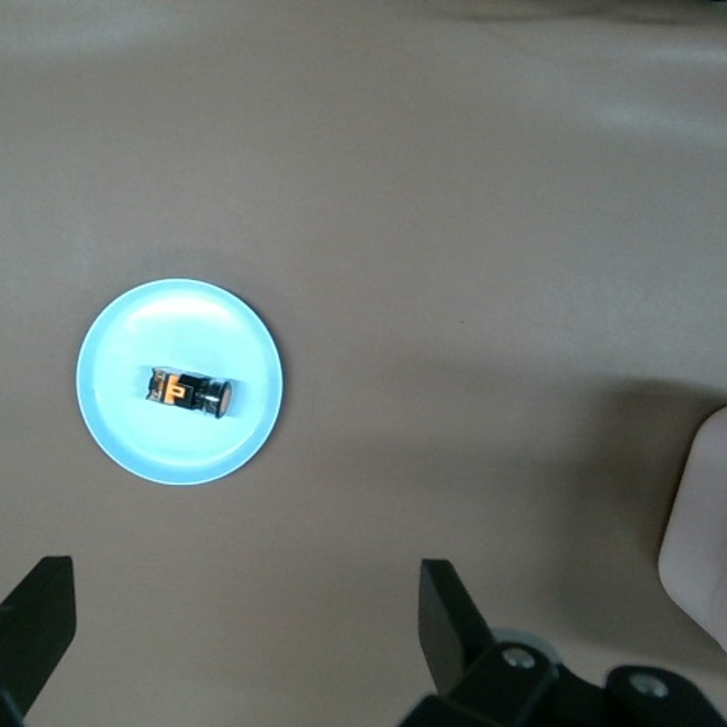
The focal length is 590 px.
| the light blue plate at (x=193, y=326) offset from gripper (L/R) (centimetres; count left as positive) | 7.2 |
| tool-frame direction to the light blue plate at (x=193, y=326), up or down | up |
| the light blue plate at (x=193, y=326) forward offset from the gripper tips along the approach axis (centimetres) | 37.8 |
